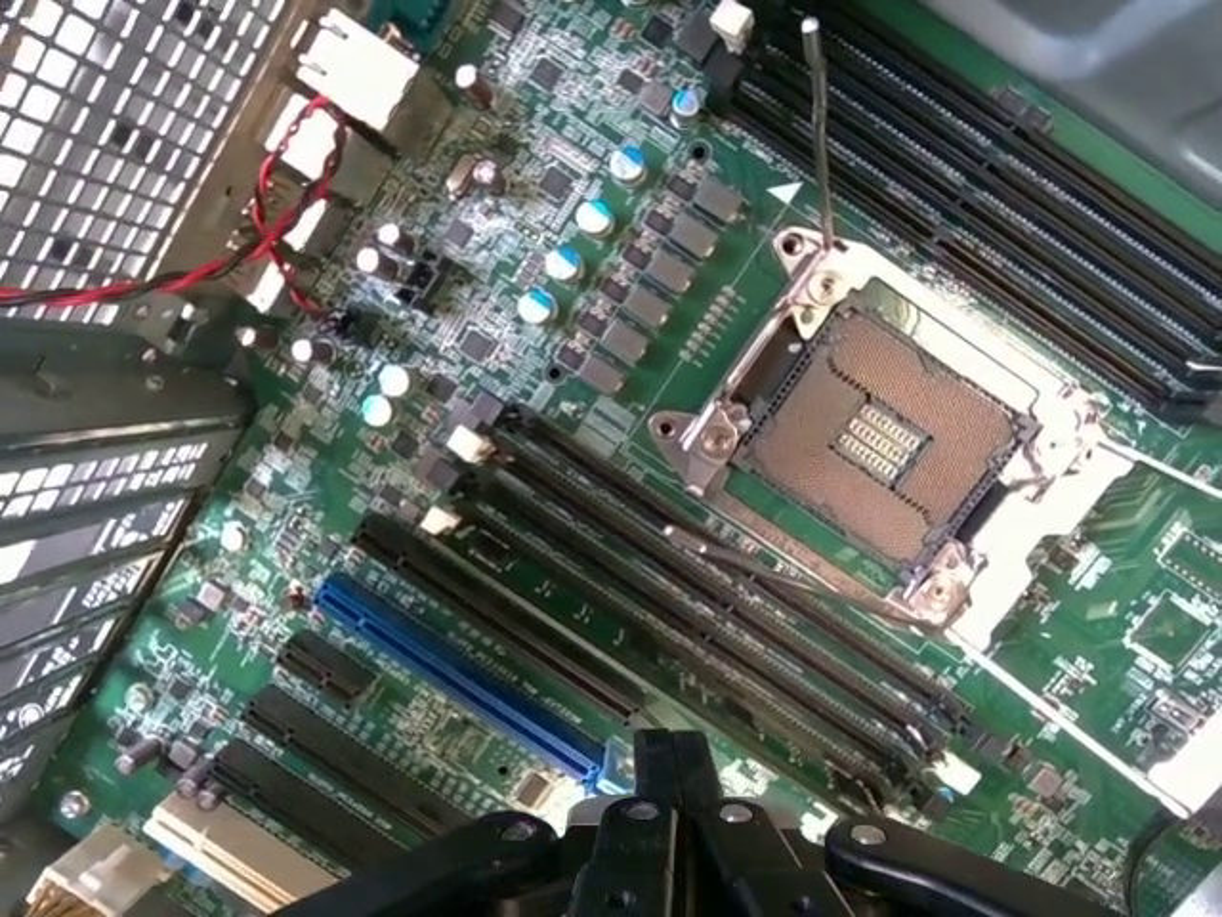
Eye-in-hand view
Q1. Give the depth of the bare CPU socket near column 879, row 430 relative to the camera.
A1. ~0.195 m

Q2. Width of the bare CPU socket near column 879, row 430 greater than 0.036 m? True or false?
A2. True

